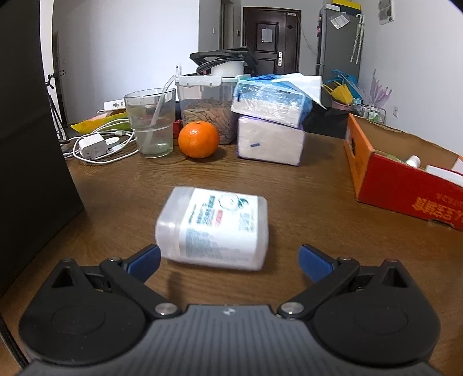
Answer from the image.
**Edge to edge, how wide is the white container at [220, 229]? Give it in centimeters. Leave out the unit.**
8.3

**How far is the white container at [220, 229] from the red cardboard box at [386, 183]? Give it in centimeters. Leave out the unit.**
21.6

**depth of the white container at [220, 229]
Give it in centimeters. Leave out the unit.**
15.5

